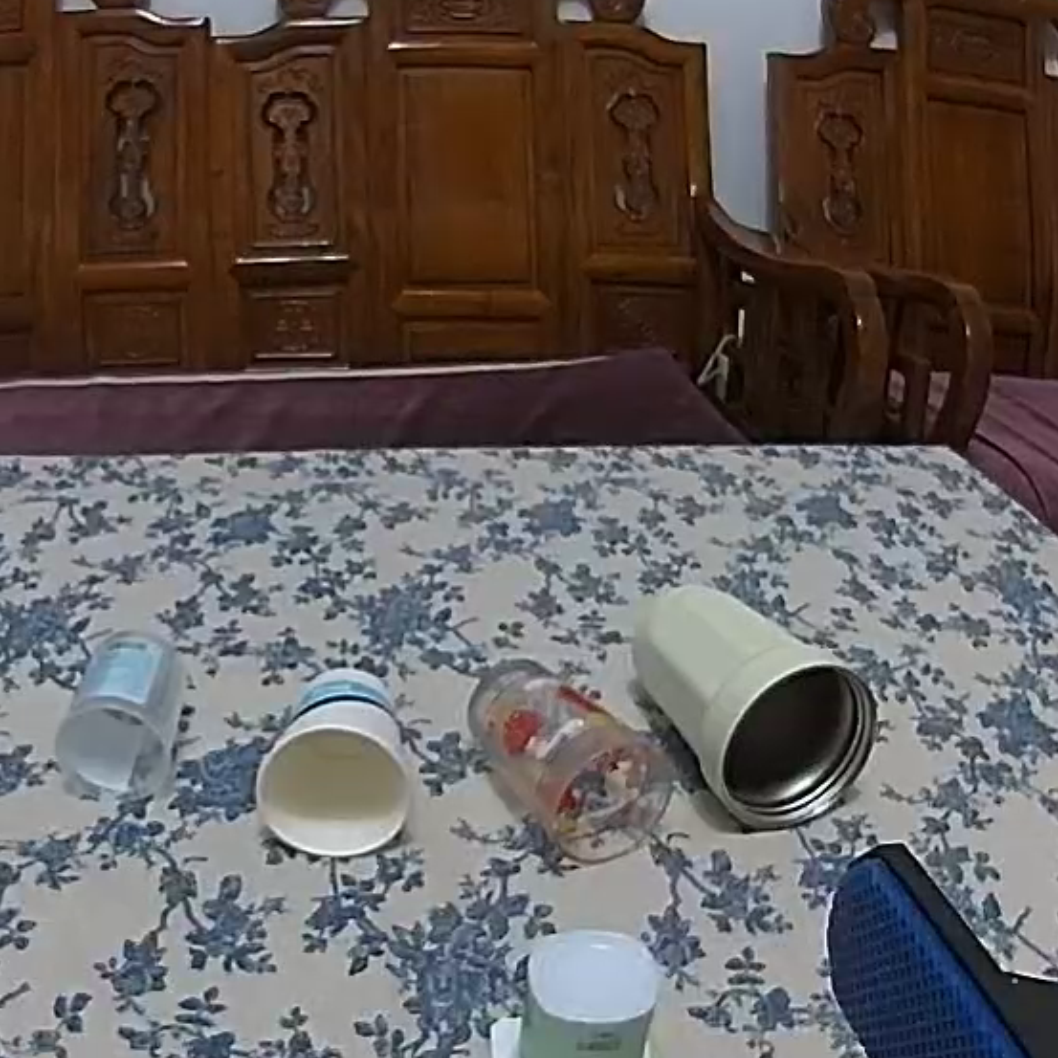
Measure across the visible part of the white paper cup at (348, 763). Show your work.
Physical size ≈ 6.7 cm
Endpoints: (261, 763), (408, 763)
Size in the image = 408 − 261 = 147 px
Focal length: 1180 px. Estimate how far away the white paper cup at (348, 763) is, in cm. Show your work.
Depth = focal length × physical size ÷ size in the image = 1180 × 6.7 ÷ 147 = 53.8 cm
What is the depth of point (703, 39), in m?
1.582
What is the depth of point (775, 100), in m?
1.588
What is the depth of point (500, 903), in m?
0.513
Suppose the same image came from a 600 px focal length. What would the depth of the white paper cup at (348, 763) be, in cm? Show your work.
Depth = focal length × physical size ÷ size in the image = 600 × 6.7 ÷ 147 = 27.3 cm
